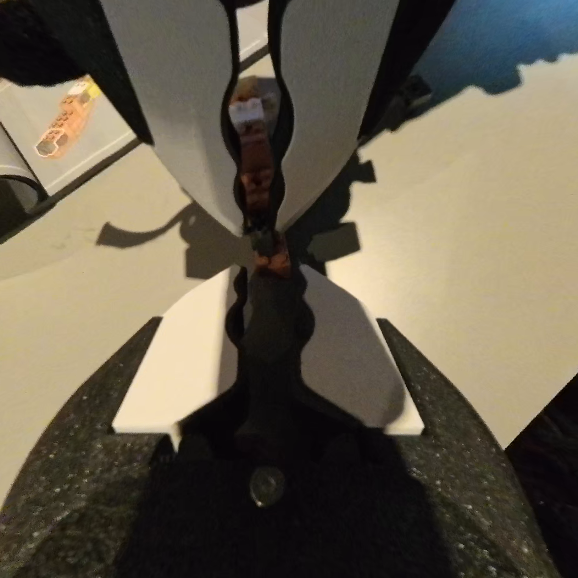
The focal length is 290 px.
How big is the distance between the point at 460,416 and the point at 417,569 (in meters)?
0.034

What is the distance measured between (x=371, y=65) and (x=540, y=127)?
156 millimetres

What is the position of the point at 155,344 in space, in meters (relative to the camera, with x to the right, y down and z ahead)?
(-0.039, 0.016, 0.080)

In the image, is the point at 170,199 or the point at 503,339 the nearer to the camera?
the point at 503,339

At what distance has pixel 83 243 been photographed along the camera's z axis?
0.162 m

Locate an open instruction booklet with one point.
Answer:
(5, 128)

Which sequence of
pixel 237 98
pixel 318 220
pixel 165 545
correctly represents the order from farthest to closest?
pixel 318 220
pixel 237 98
pixel 165 545

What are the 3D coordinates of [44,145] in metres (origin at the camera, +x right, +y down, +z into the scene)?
(-0.159, -0.093, 0.175)

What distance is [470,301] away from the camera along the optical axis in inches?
5.75

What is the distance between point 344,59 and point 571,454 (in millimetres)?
167

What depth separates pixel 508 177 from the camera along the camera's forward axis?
16.3 centimetres

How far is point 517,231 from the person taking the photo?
0.155 meters

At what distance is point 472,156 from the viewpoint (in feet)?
0.549

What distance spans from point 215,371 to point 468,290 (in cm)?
13.2

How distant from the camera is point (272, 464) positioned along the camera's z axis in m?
0.129

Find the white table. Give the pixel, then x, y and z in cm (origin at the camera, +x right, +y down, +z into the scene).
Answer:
(483,209), at (10.1, -4.2, 15.9)

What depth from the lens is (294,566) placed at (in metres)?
0.040

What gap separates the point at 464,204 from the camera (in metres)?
0.160
